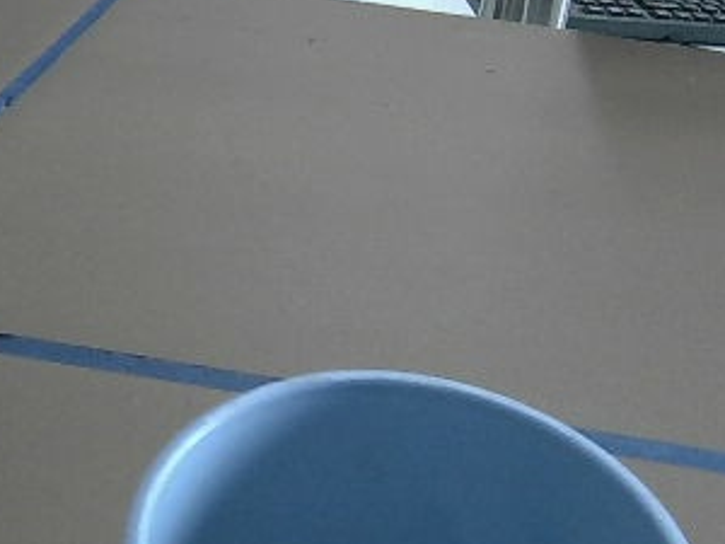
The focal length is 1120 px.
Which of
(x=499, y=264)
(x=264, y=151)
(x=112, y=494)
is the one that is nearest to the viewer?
(x=112, y=494)

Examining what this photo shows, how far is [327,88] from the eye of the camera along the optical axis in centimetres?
57.4

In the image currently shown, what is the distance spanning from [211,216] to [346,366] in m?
0.108

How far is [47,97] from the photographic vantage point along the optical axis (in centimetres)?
52.2

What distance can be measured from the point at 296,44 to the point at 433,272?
0.244 metres

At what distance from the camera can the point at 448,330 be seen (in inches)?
15.53

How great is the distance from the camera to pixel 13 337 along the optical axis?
35.8 centimetres

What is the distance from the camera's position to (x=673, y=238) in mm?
476

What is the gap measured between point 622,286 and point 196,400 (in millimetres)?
180

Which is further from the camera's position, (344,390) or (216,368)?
(216,368)

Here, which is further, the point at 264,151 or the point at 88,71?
the point at 88,71

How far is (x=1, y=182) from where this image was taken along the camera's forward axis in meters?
0.447

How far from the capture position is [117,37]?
1.971 feet

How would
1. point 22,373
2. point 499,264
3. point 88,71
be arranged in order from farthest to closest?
point 88,71, point 499,264, point 22,373

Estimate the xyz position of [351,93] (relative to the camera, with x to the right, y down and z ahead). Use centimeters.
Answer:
(-0.6, -9.2, 57.1)

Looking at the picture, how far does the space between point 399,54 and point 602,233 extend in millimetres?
205

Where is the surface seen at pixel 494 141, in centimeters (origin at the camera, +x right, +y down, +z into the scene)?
(6.3, -6.3, 54.1)

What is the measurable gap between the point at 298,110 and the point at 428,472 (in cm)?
37.6

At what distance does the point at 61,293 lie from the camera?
383 millimetres

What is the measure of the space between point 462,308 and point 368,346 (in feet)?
0.153

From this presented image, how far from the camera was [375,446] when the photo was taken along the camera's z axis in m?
0.188

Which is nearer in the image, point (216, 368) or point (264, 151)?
point (216, 368)

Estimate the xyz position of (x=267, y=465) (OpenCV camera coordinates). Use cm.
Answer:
(-1.5, 3.1, 18.0)
